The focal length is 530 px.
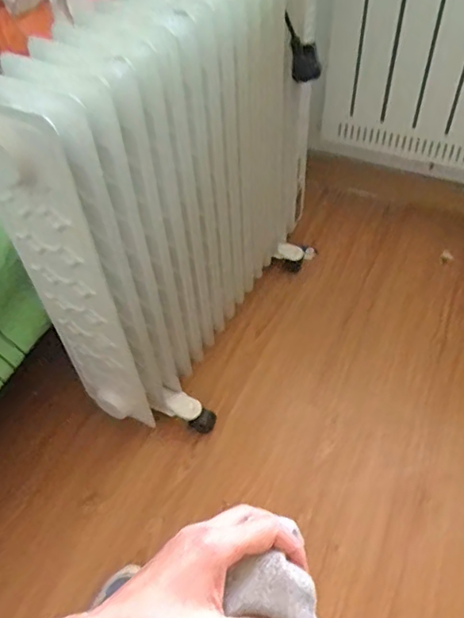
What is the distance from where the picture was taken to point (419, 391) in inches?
40.62

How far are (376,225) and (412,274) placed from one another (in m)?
0.200

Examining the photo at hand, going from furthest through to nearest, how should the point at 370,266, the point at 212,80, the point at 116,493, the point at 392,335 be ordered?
the point at 370,266 > the point at 392,335 > the point at 116,493 > the point at 212,80

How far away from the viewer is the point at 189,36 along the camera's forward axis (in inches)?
24.37

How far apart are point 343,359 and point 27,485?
0.633 metres

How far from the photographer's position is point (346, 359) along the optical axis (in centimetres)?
107.7

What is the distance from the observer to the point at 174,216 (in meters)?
0.743

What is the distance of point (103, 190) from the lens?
58.2cm

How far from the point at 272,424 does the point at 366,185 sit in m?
0.724

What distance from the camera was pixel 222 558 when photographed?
0.317 m

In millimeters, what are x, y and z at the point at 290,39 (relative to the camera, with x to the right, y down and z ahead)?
(93, -427, 854)

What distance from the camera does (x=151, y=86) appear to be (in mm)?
582

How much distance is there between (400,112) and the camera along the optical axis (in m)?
1.183

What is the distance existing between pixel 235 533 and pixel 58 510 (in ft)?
2.256

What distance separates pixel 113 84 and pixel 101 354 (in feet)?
1.296

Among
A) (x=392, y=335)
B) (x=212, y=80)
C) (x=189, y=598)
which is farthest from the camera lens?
(x=392, y=335)

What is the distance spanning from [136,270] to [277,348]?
486 millimetres

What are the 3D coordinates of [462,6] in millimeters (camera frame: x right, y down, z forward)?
(415, -545, 969)

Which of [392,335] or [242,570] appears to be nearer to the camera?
[242,570]

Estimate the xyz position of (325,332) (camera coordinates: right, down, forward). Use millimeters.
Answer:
(198, 49, 1130)

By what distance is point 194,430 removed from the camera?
97.9 cm

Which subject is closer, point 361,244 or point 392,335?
point 392,335

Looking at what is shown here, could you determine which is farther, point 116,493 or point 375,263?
point 375,263
